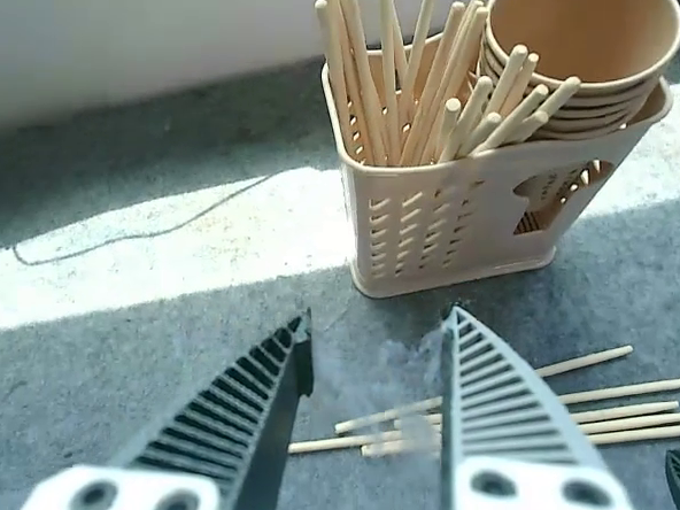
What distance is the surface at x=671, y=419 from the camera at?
31.5 cm.
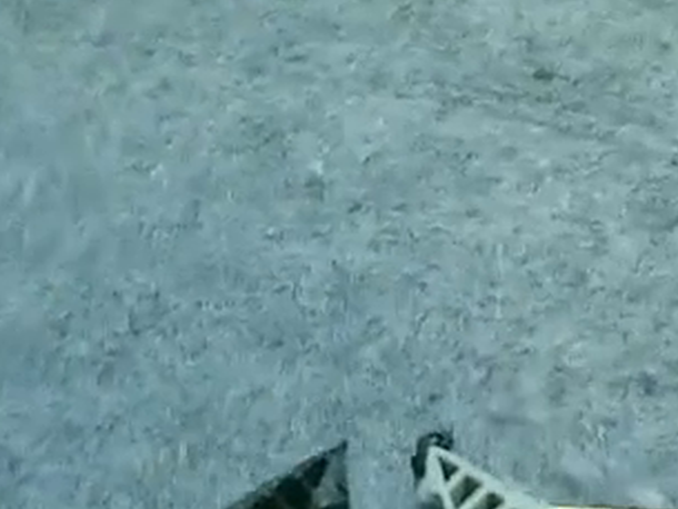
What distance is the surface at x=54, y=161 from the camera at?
29.5 cm.
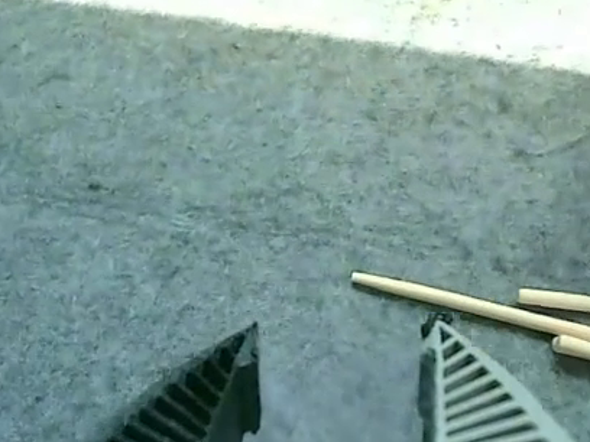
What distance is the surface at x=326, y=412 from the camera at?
22.2 cm.
